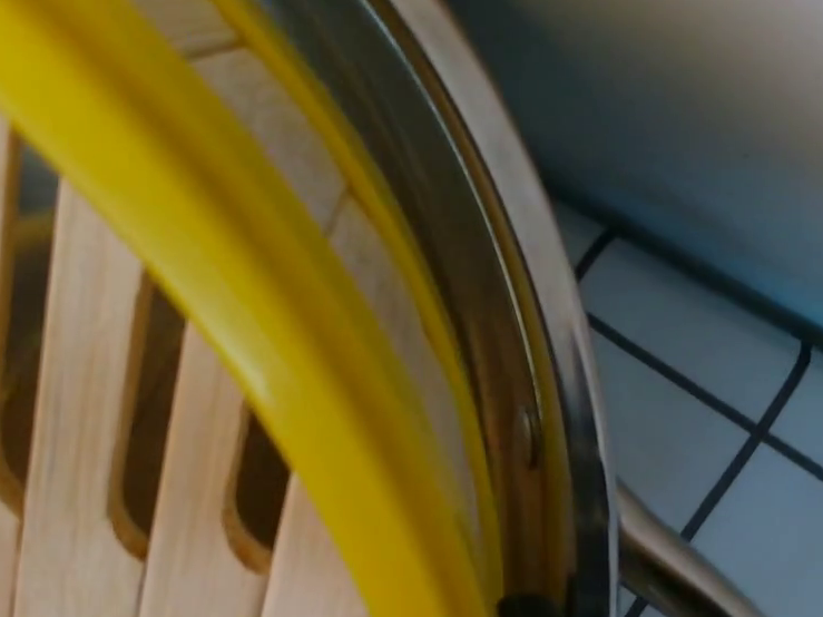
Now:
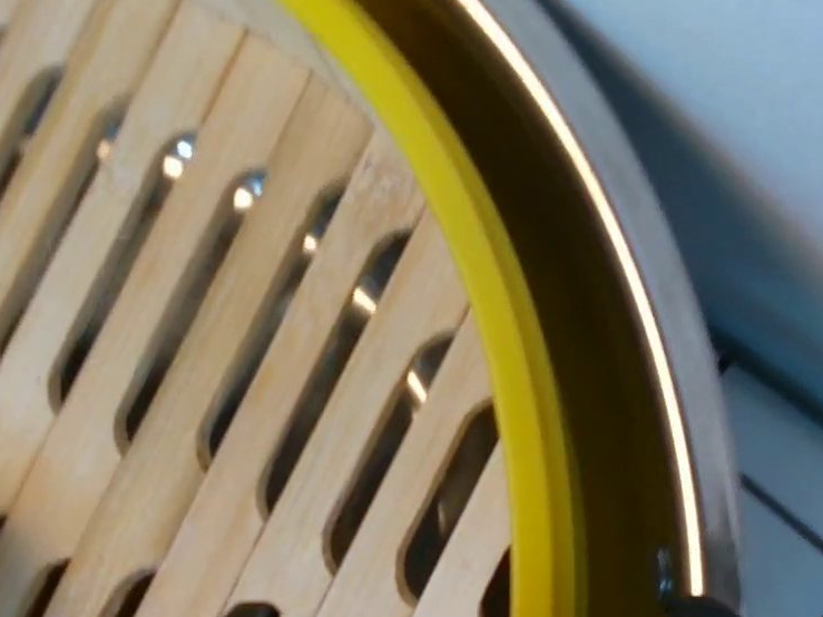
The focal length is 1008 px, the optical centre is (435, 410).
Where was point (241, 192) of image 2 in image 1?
hidden
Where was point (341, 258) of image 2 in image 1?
hidden
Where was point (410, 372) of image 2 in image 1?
hidden
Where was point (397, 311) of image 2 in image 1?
hidden
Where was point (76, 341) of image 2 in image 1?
out of view
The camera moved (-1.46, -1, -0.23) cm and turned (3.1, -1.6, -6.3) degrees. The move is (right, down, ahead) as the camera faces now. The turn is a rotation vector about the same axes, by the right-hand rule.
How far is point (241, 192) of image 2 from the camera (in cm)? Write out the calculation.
Match in image 1: hidden, so can't triangulate
Estimated depth ≈ 19.6 cm
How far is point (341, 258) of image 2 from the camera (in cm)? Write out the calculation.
Match in image 1: hidden, so can't triangulate
Estimated depth ≈ 18.8 cm
